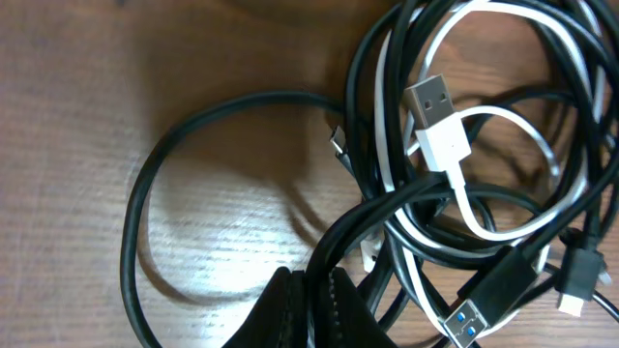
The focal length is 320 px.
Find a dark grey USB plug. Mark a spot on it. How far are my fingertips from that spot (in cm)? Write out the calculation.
Where the fingertips would meet: at (308, 285), depth ≈ 9.5 cm
Dark grey USB plug: at (428, 101), depth ≈ 8.9 cm
Ahead = object depth - fingertip depth = 8.9 - 9.5 = -0.6 cm
Right of the fingertips ≈ 3.4 cm
Down from the fingertips ≈ -5.4 cm
Total distance = sqrt(ahead^2 + right^2 + down^2) = sqrt((-0.6)^2 + 3.4^2 + (-5.4)^2) = 6.4 cm
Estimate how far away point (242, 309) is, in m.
0.135
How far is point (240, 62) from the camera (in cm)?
10.7
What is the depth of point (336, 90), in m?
0.117
